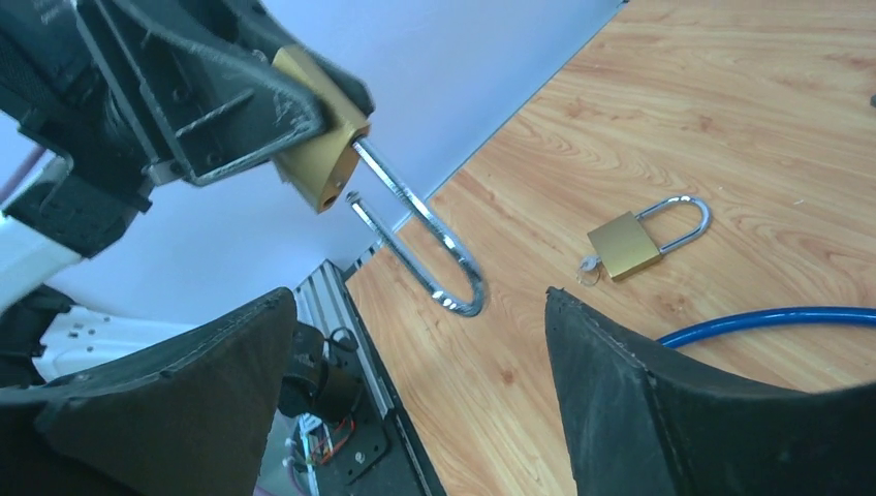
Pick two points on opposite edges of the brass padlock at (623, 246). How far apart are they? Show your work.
Actual size ~ 13.6 cm
Edge pixels: (578, 270), (705, 203)
Size in the image = sqrt((705 - 578)**2 + (270 - 203)**2) = 144 px
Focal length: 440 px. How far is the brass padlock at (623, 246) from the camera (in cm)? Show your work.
Depth = focal length * actual size / size in the image = 440 * 13.6 / 144 = 41.6 cm
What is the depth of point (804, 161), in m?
0.397
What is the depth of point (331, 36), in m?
0.641
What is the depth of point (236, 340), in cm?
10.4
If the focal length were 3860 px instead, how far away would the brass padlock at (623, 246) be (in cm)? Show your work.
Depth = focal length * actual size / size in the image = 3860 * 13.6 / 144 = 364.6 cm
